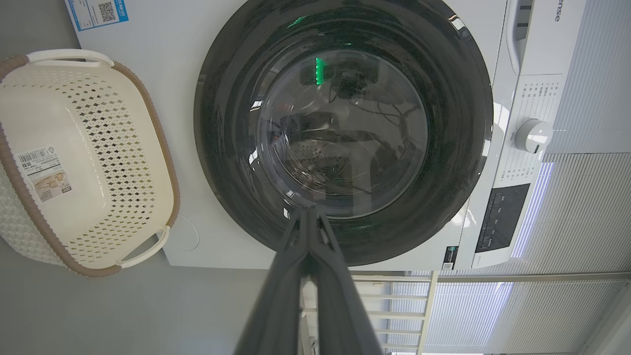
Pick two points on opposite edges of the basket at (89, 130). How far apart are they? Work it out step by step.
Physical size ≈ 29.1 cm
Edges: (89, 51), (89, 275)
Size in pixels = 275 − 51 = 224 px
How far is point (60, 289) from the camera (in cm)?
35.8
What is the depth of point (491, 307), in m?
1.507
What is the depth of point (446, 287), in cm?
149.0
